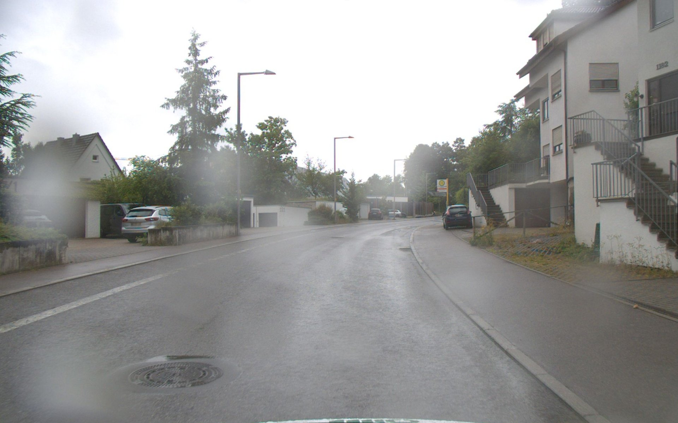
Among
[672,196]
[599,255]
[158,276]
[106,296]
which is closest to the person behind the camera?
[106,296]

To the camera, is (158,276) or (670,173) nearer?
(158,276)

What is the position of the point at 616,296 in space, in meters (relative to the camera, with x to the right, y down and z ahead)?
(4.40, 1.37, 9.23)

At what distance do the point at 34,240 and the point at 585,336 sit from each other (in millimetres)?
11708

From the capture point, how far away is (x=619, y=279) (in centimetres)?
1157

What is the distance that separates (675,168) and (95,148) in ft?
164

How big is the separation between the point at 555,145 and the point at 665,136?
14.5m

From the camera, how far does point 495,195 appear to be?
36986 mm

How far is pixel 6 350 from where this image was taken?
6163mm

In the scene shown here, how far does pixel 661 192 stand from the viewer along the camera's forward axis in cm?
1427

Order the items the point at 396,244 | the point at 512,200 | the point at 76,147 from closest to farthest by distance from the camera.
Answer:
the point at 396,244, the point at 512,200, the point at 76,147

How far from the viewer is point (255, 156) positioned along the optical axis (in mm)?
65868

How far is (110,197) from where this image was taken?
120 ft

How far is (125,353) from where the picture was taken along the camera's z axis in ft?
20.2

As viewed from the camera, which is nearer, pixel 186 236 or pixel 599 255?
pixel 599 255

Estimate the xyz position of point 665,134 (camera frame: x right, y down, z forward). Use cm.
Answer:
(897, -198, 1596)

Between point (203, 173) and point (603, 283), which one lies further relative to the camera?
point (203, 173)

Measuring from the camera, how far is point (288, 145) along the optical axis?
65815 millimetres

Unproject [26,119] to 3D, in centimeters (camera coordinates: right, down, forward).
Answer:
(-1255, -335, 2251)

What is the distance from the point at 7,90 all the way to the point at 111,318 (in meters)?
17.9

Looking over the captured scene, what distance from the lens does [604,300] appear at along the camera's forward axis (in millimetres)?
9012

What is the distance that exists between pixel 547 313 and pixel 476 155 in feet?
120

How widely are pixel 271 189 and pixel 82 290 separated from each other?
2206 inches
